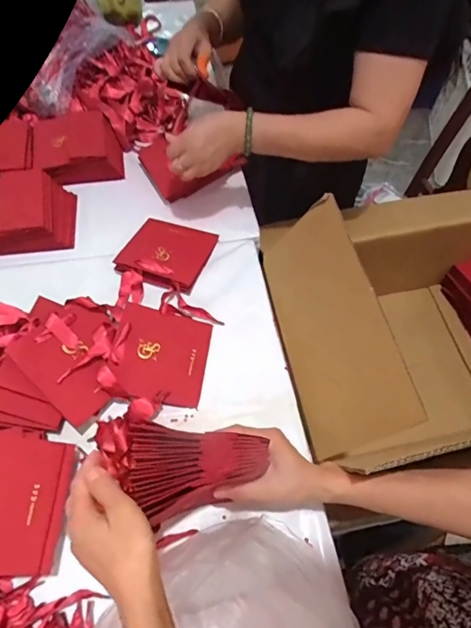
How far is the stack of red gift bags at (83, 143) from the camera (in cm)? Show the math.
Opposite edges: (32, 152), (122, 152)
True span ≈ 18.9 cm
Span in the image = 122 − 32 = 90 px
Focal length ≈ 410 px
Distance from the camera = focal length × true span ÷ span in the image = 410 × 18.9 ÷ 90 = 86.1 cm
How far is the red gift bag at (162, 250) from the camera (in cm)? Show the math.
Opposite edges: (127, 243), (205, 265)
True span ≈ 14.5 cm
Span in the image = √((205 − 127)² + (265 − 243)²) = 81 px
Distance from the camera = focal length × true span ÷ span in the image = 410 × 14.5 ÷ 81 = 73.4 cm
